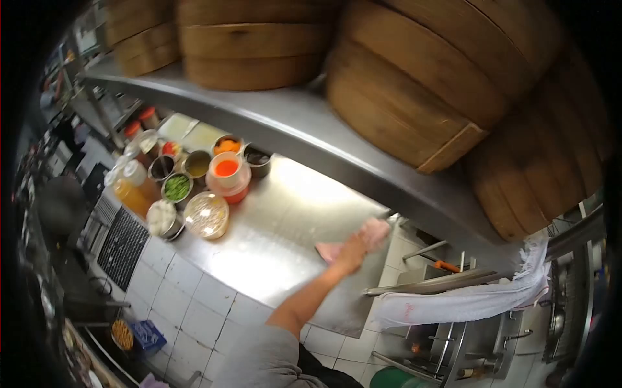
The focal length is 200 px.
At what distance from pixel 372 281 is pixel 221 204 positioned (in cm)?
56.1

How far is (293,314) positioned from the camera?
0.384 m

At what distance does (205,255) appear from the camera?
56.5 cm

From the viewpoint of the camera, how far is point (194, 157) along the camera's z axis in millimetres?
590

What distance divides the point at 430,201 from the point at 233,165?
0.536 meters

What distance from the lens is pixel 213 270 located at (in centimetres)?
54.9

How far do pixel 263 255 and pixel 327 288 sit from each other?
23.5cm

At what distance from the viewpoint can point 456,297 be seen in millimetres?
246

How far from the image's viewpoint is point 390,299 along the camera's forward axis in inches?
14.87

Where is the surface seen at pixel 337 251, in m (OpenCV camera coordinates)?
(0.075, 0.159, 0.651)

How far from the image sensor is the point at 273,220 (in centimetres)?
66.5

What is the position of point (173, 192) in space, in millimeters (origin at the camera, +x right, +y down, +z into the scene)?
(-466, -39, 530)

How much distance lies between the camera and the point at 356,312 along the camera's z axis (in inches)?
23.25

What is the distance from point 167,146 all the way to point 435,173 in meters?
0.845

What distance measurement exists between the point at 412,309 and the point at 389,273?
53.16 inches

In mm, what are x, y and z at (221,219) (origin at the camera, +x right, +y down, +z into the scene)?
(-277, 43, 540)

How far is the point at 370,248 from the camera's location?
685mm

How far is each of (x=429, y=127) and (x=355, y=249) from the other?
0.568 meters
